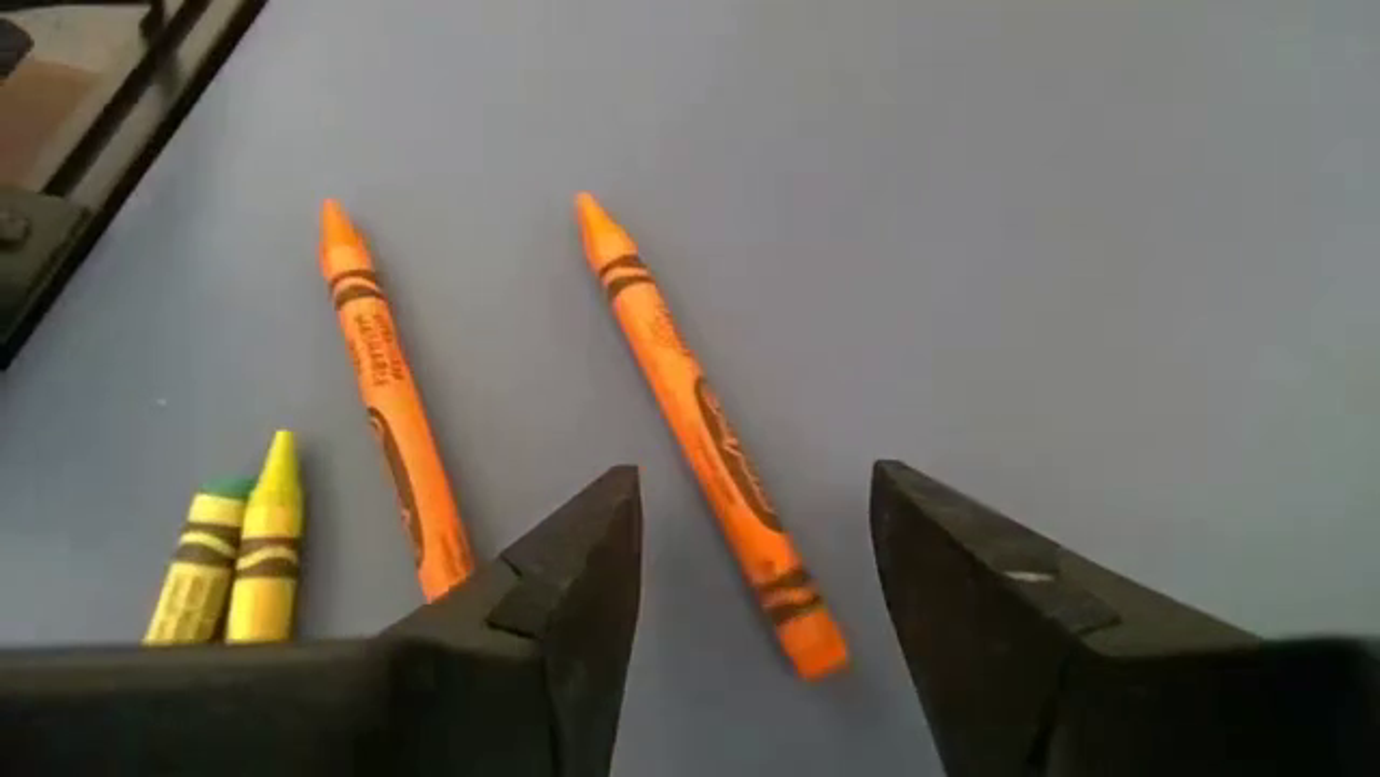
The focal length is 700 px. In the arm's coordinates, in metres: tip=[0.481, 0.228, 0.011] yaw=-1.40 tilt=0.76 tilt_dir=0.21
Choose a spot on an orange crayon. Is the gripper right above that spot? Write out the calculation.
Orange crayon: pixel (783, 583)
Where the gripper would land: (753, 508)
Error right in the image ~ 0.005 m
Error up in the image ~ -0.012 m
Image right, in the arm's axes = (cos(yaw), sin(yaw)) = (cos(-1.40), sin(-1.40)) = (0.170, -0.985)
Image up, in the arm's axes = (-sin(yaw), cos(yaw)) = (0.985, 0.170)
Move = error right * image right + error up * image up = 0.005 * (0.170, -0.985) + (-0.012) * (0.985, 0.170) = (-0.011, -0.007) m
Goal = tip + move = (0.481, 0.228) + (-0.011, -0.007) = (0.470, 0.221) m
Length of the move = sqrt((-0.011)**2 + (-0.007)**2) = 0.013 m
Lined up (within 0.02 m)? 0.013 < 0.02, so yes
